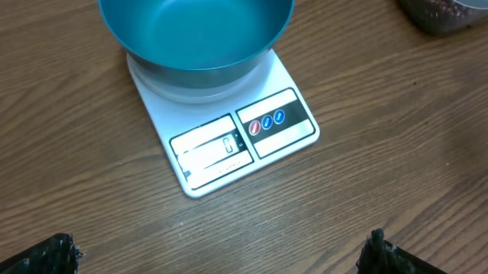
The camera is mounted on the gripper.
Determine the axial distance between the fingertips and the white scale at pixel x=235, y=125. Answer in a sentence.
In the gripper's forward direction, the gap from the tips to the white scale at pixel x=235, y=125 measures 208 millimetres.

Operator question: is the white scale at pixel x=235, y=125 to the gripper's left in this view?
nope

